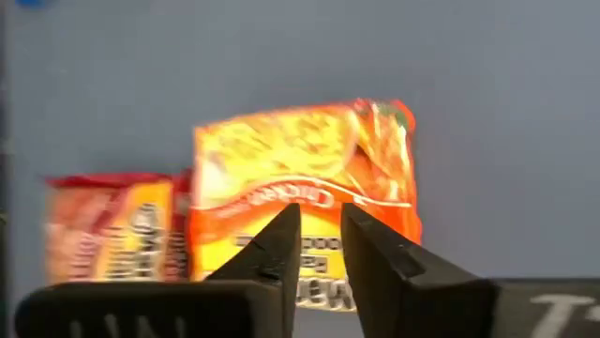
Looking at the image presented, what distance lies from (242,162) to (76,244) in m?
0.131

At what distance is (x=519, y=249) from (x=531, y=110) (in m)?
0.072

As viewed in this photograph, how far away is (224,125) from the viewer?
7.22 inches

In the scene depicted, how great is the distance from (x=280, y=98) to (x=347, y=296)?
0.427 feet

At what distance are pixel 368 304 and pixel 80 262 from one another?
20.3 centimetres

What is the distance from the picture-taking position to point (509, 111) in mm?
163

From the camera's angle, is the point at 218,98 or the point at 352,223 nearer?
the point at 352,223

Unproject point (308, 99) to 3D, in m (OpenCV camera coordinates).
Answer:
(0.007, -0.046, 0.203)

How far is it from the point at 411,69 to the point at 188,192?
0.161 meters

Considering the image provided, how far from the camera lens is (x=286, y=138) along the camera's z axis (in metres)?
0.170

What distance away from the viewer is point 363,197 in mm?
153

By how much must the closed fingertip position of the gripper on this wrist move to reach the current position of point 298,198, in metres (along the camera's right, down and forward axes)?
(-0.010, -0.004, 0.055)

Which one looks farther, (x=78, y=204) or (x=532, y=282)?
(x=78, y=204)

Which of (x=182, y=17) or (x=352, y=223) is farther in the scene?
(x=182, y=17)

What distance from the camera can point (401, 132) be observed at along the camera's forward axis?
0.156 meters

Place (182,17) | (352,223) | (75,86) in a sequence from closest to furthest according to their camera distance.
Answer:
(352,223) → (182,17) → (75,86)

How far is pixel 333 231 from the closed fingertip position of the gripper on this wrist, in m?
0.050

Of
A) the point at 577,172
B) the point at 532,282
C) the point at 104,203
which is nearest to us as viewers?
the point at 532,282

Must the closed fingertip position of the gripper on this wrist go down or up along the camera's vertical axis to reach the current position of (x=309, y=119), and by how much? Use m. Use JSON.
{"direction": "up", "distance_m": 0.046}

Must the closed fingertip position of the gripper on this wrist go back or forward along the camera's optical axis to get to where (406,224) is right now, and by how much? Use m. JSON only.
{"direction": "forward", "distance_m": 0.038}

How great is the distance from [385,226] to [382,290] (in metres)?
0.020

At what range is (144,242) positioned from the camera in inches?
7.58

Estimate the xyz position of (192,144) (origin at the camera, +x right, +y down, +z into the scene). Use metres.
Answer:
(-0.078, -0.020, 0.228)

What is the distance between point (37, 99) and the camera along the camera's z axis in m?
0.297

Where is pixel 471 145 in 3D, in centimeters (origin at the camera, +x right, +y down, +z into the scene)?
(9.4, -1.4, 16.7)

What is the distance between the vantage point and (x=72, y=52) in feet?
0.954

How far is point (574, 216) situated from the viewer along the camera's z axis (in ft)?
0.486
